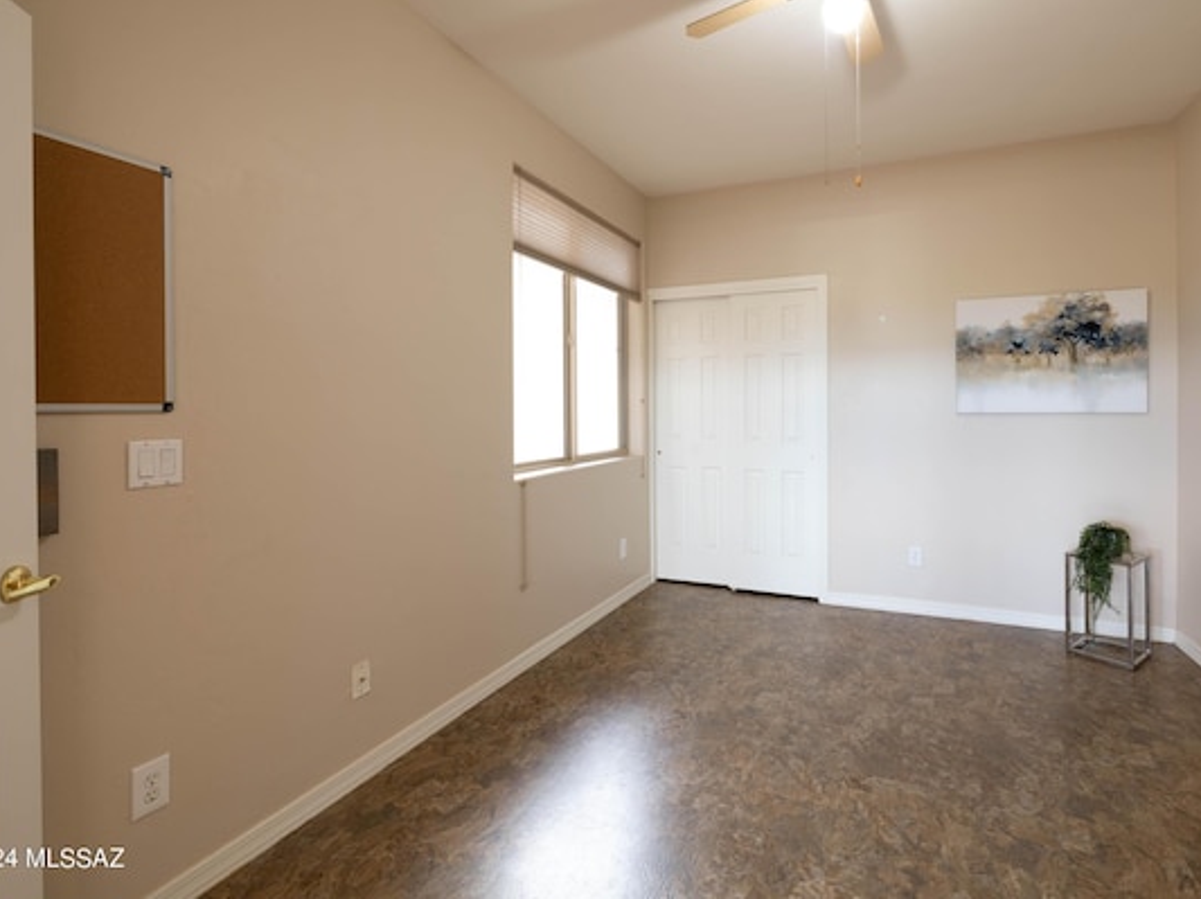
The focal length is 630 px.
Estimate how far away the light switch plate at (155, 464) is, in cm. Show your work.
Edges: (127, 464), (183, 464)
True size ≈ 13.7 cm
Size in the image = 183 - 127 = 56 px
Distance = focal length × true size / size in the image = 630 × 13.7 / 56 = 154.1 cm
